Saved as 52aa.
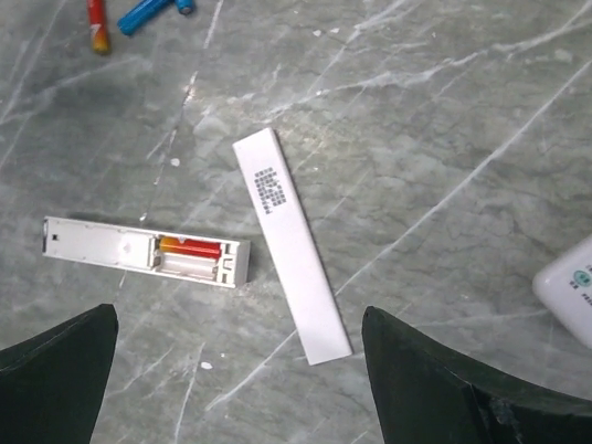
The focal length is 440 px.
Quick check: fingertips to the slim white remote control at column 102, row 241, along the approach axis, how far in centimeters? 11.9 centimeters.
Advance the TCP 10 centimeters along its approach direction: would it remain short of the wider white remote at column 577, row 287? No.
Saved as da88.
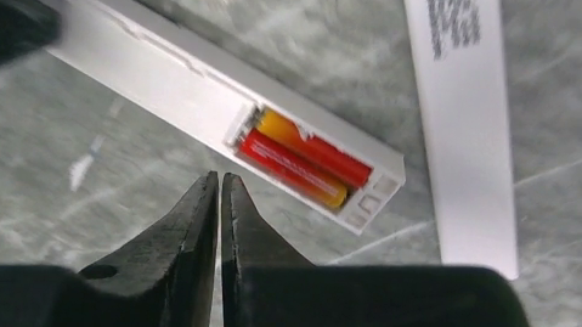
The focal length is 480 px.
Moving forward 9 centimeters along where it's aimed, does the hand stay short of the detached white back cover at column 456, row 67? No.
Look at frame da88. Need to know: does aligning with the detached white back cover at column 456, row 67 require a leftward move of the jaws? No.
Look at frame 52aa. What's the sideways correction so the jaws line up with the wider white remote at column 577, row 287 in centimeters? Right by 16.6 centimeters.
